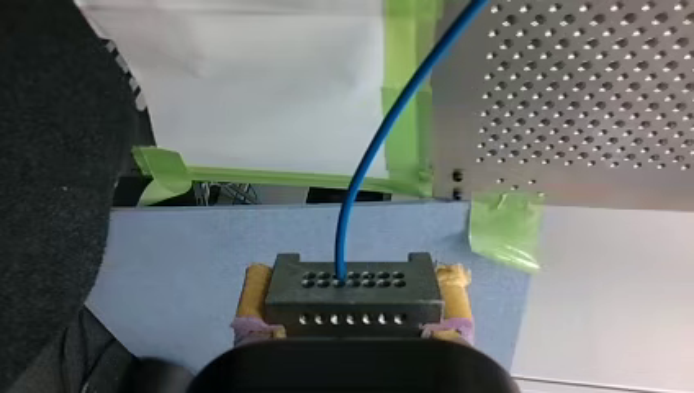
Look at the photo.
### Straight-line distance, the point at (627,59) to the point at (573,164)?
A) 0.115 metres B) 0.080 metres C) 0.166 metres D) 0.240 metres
A) 0.115 metres

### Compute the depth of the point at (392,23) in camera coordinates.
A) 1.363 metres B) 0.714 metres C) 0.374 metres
C) 0.374 metres

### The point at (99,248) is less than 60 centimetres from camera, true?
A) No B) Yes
B) Yes

